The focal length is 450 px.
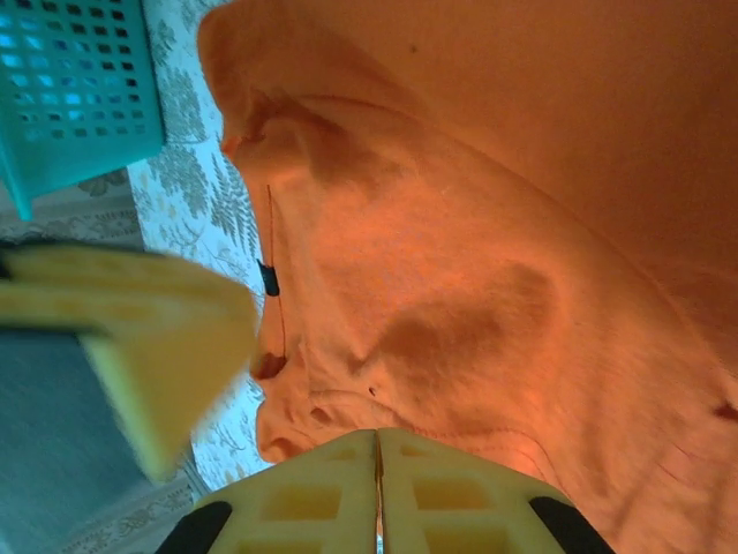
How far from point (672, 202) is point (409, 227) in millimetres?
79

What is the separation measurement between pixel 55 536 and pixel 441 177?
0.133 meters

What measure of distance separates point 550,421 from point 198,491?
0.643 metres

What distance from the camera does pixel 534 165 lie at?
11.9cm

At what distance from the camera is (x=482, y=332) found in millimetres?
146

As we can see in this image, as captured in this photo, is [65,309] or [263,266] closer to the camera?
[65,309]

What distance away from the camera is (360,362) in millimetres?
182

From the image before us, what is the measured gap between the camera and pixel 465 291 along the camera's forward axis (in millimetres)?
149

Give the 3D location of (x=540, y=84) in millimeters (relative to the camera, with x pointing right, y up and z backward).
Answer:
(42, 48, -113)

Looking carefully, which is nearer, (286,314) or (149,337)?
(149,337)

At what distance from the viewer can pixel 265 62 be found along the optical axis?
0.625 ft

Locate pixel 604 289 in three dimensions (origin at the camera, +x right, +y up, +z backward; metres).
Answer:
(0.059, -0.003, -0.113)

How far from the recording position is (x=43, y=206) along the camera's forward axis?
0.508m

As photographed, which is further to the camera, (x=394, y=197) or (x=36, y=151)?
(x=36, y=151)

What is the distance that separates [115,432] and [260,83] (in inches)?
6.15

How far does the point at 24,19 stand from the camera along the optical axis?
0.870 feet

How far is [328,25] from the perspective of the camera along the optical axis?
0.534 feet

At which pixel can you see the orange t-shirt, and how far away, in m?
(486, 231), 0.138 m
